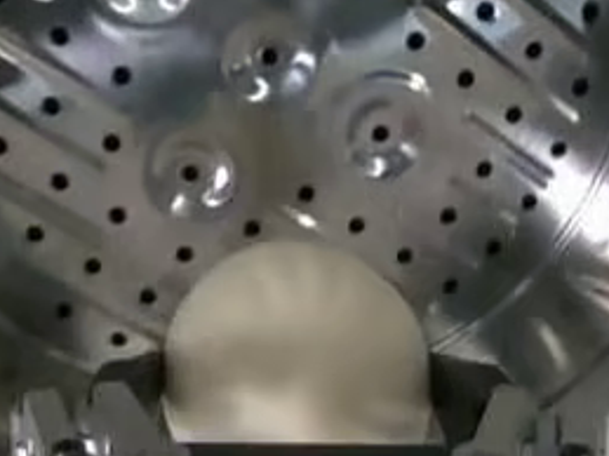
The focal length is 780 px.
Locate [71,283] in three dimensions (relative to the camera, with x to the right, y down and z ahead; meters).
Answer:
(-0.090, 0.021, 0.295)

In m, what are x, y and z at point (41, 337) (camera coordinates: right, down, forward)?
(-0.103, 0.043, 0.301)

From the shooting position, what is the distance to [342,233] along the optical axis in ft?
1.000

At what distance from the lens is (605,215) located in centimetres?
29.8

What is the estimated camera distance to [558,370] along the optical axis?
27.5cm

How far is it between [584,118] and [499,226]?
5.2 centimetres

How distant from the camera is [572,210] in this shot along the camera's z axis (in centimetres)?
31.0

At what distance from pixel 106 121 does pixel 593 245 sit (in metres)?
0.185

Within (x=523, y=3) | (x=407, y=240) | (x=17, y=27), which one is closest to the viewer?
(x=17, y=27)

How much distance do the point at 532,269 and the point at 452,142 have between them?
64 mm

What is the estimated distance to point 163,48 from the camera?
0.875 ft

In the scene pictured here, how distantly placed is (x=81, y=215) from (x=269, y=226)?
0.071 m

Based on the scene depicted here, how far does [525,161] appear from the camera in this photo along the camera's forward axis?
0.302 metres

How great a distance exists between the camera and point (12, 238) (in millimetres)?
286

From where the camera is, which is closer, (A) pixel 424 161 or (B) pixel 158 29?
(B) pixel 158 29

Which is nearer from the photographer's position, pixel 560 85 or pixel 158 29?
pixel 158 29

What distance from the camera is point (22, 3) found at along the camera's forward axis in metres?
0.253

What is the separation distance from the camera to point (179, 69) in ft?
0.888

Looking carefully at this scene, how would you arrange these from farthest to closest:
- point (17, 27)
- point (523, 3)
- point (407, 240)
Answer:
1. point (407, 240)
2. point (523, 3)
3. point (17, 27)

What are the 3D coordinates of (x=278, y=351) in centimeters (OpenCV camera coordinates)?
(-0.8, 3.5, 22.5)

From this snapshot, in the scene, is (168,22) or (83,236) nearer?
(168,22)

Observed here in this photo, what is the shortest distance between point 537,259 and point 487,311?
29mm

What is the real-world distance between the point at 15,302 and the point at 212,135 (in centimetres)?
10.0
